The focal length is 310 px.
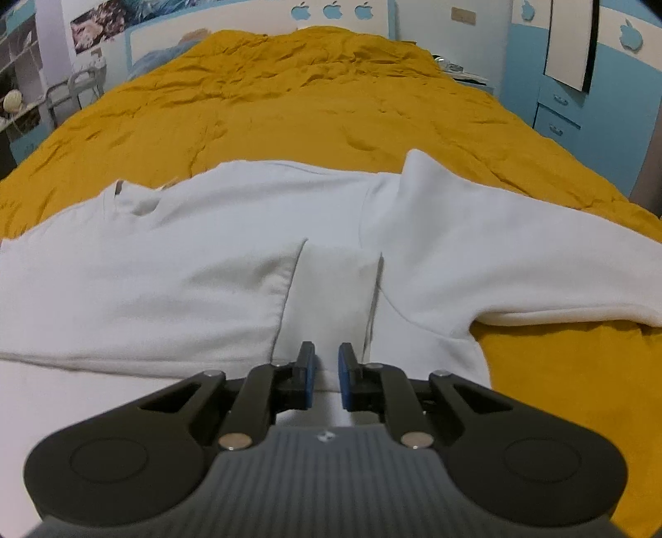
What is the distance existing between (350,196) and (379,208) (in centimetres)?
3.9

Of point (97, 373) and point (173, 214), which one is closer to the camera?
point (97, 373)

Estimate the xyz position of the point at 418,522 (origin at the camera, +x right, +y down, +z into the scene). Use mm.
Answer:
(15, 39, 37)

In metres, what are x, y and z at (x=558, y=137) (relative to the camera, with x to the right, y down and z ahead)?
(1.340, -0.812, 1.258)

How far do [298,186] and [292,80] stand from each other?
0.670 m

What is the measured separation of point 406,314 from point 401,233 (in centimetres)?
7.7

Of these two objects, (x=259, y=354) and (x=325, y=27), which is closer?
(x=259, y=354)

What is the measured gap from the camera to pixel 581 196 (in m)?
0.289

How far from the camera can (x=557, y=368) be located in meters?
0.138

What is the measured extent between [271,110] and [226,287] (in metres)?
0.491

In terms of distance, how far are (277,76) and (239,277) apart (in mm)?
915

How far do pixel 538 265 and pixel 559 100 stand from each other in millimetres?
1802

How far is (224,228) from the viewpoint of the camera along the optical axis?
0.865 feet

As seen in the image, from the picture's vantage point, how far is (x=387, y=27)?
1340mm

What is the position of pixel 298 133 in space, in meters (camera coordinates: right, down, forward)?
(-0.042, -0.218, 0.426)

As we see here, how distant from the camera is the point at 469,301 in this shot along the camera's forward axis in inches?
6.72

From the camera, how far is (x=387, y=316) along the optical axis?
0.583 feet

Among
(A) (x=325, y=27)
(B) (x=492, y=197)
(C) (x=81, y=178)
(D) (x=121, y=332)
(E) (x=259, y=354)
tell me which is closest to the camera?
(E) (x=259, y=354)

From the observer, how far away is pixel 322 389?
13.5 centimetres

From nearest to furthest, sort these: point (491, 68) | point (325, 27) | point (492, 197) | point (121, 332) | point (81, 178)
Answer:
point (121, 332)
point (492, 197)
point (81, 178)
point (325, 27)
point (491, 68)

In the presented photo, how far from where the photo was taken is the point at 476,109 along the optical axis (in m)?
0.571

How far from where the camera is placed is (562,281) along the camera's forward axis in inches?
6.98
